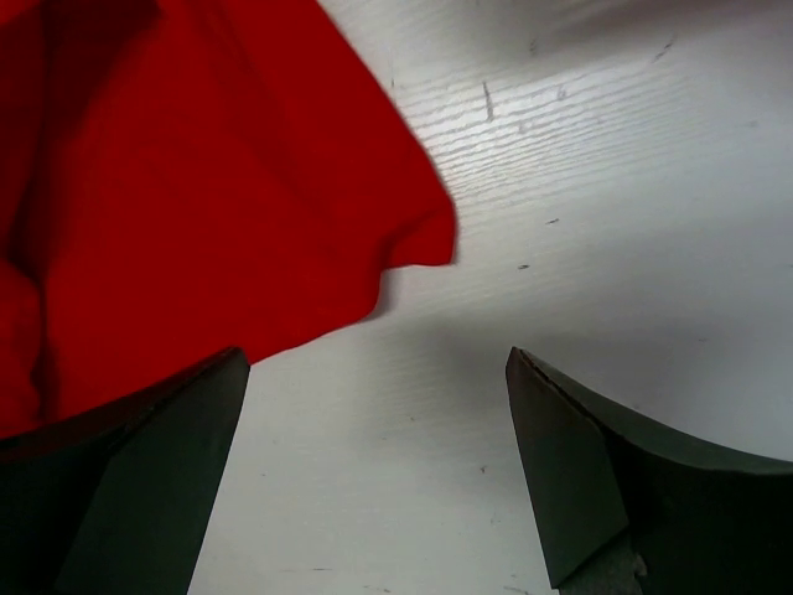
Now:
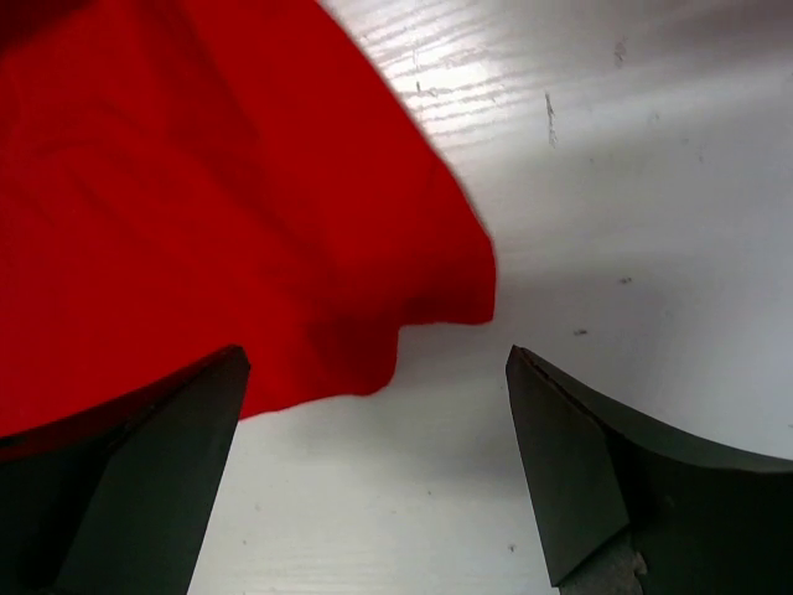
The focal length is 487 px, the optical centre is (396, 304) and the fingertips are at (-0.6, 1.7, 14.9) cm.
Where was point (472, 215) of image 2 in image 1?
[435, 177]
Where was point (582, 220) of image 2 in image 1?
[516, 177]
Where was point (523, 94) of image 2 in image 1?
[467, 83]
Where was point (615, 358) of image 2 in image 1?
[553, 287]
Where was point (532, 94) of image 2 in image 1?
[473, 83]
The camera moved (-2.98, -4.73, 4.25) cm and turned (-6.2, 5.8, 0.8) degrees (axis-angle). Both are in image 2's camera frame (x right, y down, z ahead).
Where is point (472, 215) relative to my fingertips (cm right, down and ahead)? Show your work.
Same point in image 1: (435, 177)
Lens distortion: small
Corrected for the turn = (435, 177) rotated by (6.2, -5.8, -0.8) degrees = (384, 119)
Disparity in y = 119 - 215 = -96 px
Pixels from centre = 119 - 304 = -185 px
Depth = (focal length · move down - pixels from centre · move ahead) / disparity = (487 · (-4.73) - (-185) · 4.25) / (-96) = (-2303.51 - (-786.25)) / (-96) = -1517.26 / (-96) = 15.8 cm
Right of the camera = (x - centre x) · depth / focal length = (472 - 396) · 15.8 / 487 = 2.5 cm
Down from the camera = (y - centre y) · depth / focal length = (215 - 304) · 15.8 / 487 = -2.9 cm
Offset = (right, down, depth) - fingertips = (2.5, -2.9, 15.8) - (-0.6, 1.7, 14.9) = (3.1, -4.6, 0.9) cm
Between the fingers? no
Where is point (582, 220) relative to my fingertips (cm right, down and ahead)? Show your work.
Same point in image 1: (516, 177)
Lens distortion: small
Corrected for the turn = (516, 177) rotated by (6.2, -5.8, -0.8) degrees = (466, 121)
Disparity in x = 466 - 582 = -116 px
Pixels from centre = 466 - 396 = 70 px
Depth = (focal length · move right - pixels from centre · move ahead) / disparity = (487 · (-2.98) - 70 · 4.25) / (-116) = (-1451.26 - 297.5) / (-116) = -1748.76 / (-116) = 15.1 cm
Right of the camera = (x - centre x) · depth / focal length = (582 - 396) · 15.1 / 487 = 5.8 cm
Down from the camera = (y - centre y) · depth / focal length = (220 - 304) · 15.1 / 487 = -2.6 cm
Offset = (right, down, depth) - fingertips = (5.8, -2.6, 15.1) - (-0.6, 1.7, 14.9) = (6.4, -4.3, 0.2) cm
Between the fingers? no
